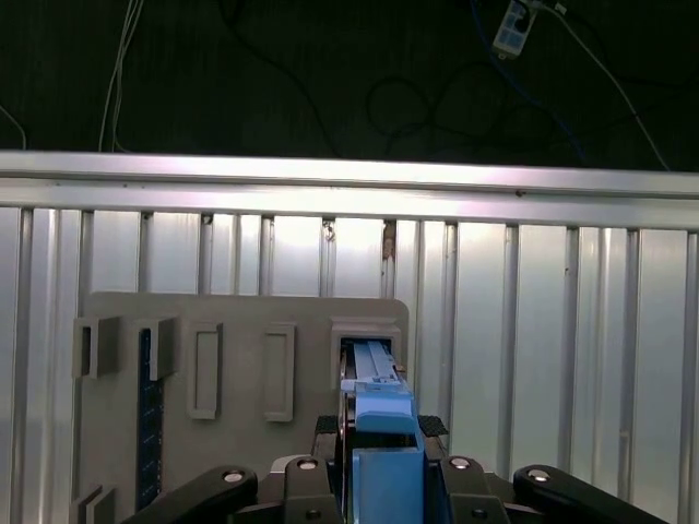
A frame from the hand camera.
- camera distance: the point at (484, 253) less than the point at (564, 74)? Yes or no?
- yes
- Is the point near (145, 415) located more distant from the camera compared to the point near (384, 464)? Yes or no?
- yes
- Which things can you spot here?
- I can see a dark gripper, a light blue part, a grey panel with slots, a dark blue strip in one slot, a ridged metal surface and some loose cables.
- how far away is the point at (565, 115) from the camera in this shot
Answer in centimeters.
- 111.6 centimetres
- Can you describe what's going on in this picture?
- A dark gripper reaches in from the bottom of the view, with a light blue part between its jaws at an opening in a grey panel. The panel has several raised slots and frames and sits against a ridged, silvery metal surface. Beyond the metal edge is a dark area with loose cables.
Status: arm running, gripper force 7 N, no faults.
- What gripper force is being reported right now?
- The reported gripper force is 7 N.
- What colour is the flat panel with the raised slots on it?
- Grey
